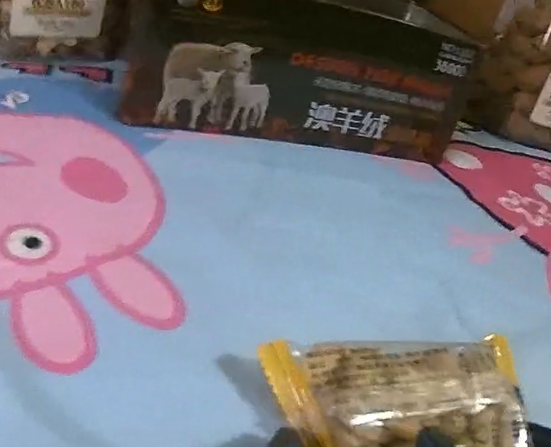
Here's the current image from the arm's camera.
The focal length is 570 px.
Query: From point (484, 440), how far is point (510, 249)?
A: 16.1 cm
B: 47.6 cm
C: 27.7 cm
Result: A
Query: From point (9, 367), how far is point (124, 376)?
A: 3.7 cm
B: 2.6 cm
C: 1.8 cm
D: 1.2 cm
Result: A
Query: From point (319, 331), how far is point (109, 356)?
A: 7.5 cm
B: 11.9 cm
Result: A
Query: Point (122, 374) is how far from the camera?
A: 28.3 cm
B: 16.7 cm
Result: B
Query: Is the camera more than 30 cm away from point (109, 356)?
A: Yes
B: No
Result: B
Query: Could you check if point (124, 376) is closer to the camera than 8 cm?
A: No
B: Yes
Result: A
